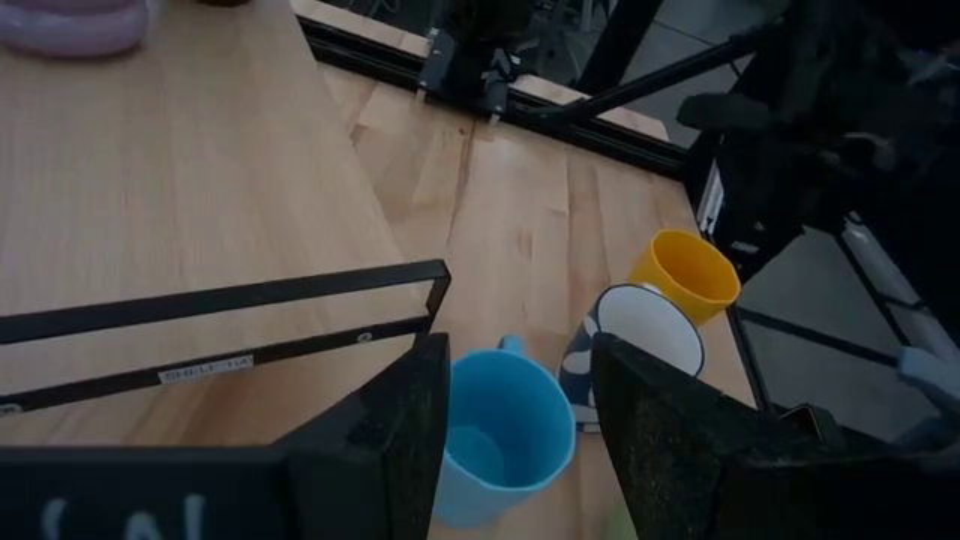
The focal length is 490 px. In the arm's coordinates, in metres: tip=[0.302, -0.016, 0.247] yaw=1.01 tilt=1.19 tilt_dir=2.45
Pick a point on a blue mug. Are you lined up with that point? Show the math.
Blue mug: at (503, 437)
Where the gripper would land, going straight down: (428, 523)
Gap right in the image ≈ 0.075 m
Gap up in the image ≈ 0.111 m
Image right, in the arm's axes = (cos(yaw), sin(yaw)) = (cos(1.01), sin(1.01)) = (0.532, 0.847)
Image up, in the arm's axes = (-sin(yaw), cos(yaw)) = (-0.847, 0.532)
Move = gap right · image right + gap up · image up = 0.075 · (0.532, 0.847) + 0.111 · (-0.847, 0.532) = (-0.054, 0.123) m
Target = tip + move = (0.302, -0.016) + (-0.054, 0.123) = (0.248, 0.107) m
Distance to move = √((-0.054)² + 0.123²) = 0.134 m
Lined up (within 0.02 m)? 0.134 ≥ 0.02, so no
